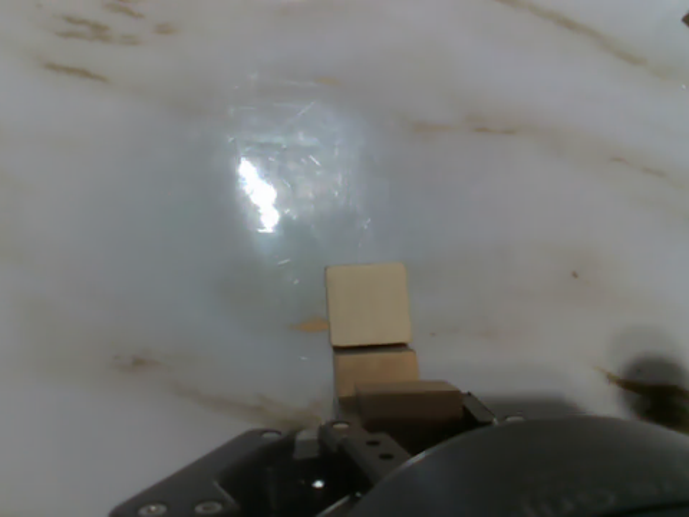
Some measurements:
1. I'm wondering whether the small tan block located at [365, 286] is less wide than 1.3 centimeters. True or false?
False.
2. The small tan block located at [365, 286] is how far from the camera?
0.236 meters.
